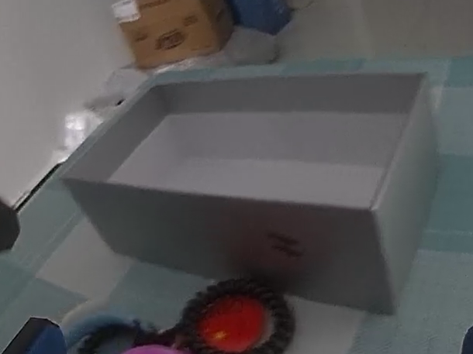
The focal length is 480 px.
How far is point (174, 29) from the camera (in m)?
1.202
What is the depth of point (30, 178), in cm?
112.2
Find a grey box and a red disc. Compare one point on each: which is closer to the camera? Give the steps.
Grey box: pixel (303, 182), depth ≈ 27.8 cm
Red disc: pixel (230, 325), depth ≈ 21.1 cm
Comparison: 21.1 < 27.8
Closer: red disc
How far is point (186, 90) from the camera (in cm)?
29.7
